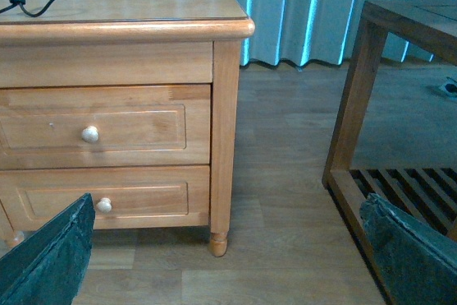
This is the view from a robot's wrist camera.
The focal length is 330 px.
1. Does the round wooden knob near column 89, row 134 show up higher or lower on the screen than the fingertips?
The round wooden knob near column 89, row 134 is higher in the photo.
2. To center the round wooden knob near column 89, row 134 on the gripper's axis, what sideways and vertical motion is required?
Move 16.7 cm left and 18.4 cm down.
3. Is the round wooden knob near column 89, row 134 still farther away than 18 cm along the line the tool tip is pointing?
Yes.
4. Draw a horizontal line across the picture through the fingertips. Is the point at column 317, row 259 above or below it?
The point at column 317, row 259 appears below the fingertips in the picture.
